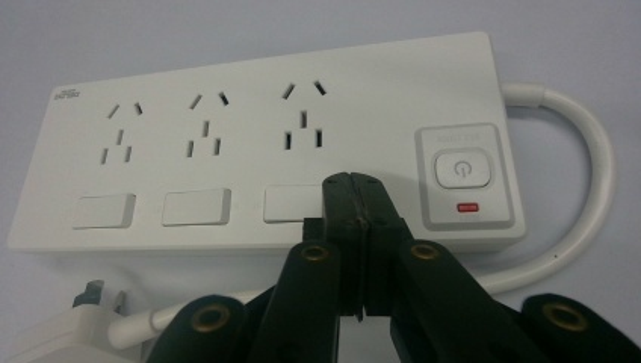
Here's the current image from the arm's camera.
Input: Which one is the better candidate to cover up the other by being placed over it, the power button at [461, 167] or the power strip?
Output: The power strip.
Input: Cropping in from just one edge, from which edge, top or bottom, would the plug survive longer than the power strip?
Output: Top.
Input: If this photo were flipped top-to-bottom, which side of the plug would the power strip be on: right or left?
Output: Right.
Input: Should a gripper that must stay clear of the power strip avoid moving right from the plug, as seen by the camera?
Output: Yes.
Input: If a label said the power strip is shorter than the power button at [461, 167], would the label be inaccurate?
Output: Yes.
